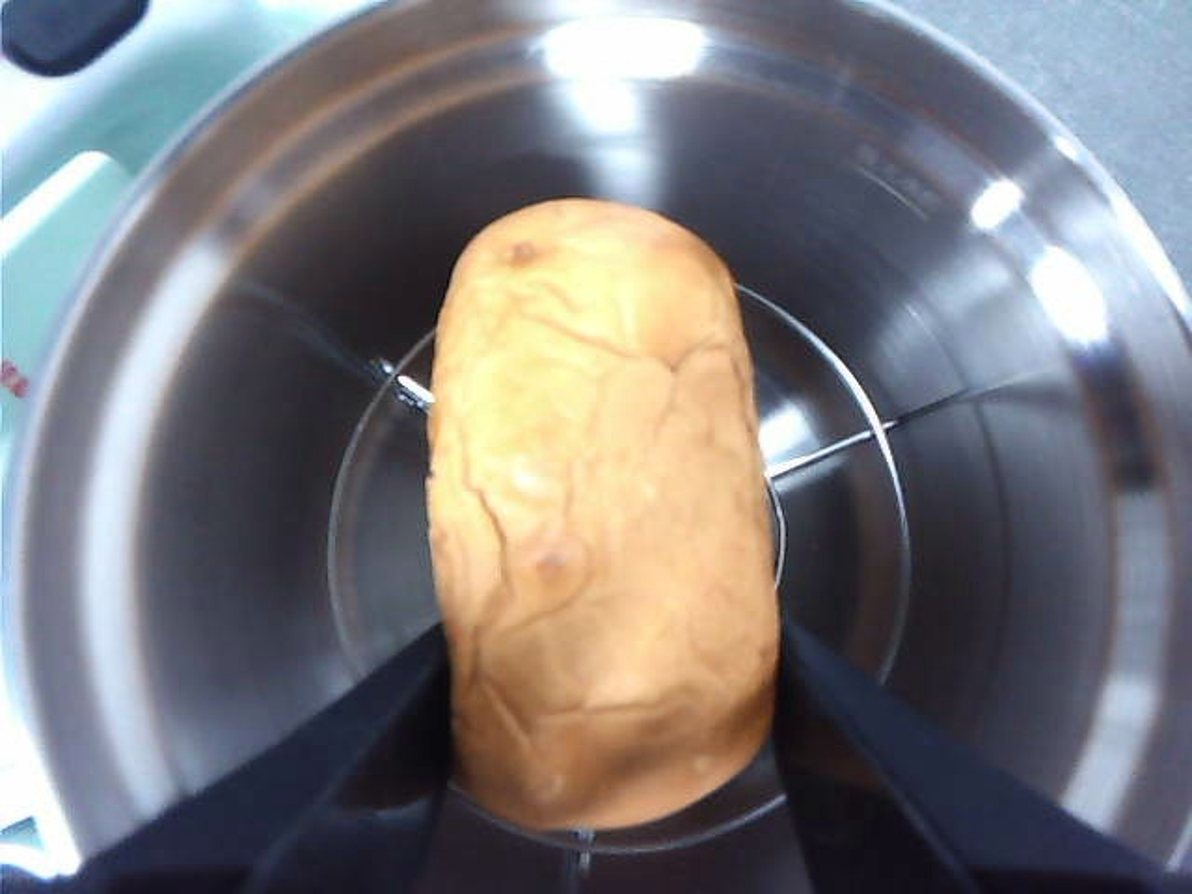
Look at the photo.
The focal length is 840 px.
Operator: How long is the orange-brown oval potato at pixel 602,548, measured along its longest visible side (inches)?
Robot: Best guess, 2.9 inches.
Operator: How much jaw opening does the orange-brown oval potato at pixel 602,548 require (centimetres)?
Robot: Just about 4.1 centimetres.
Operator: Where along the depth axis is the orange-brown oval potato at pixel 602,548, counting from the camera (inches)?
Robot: The depth is 3.6 inches.
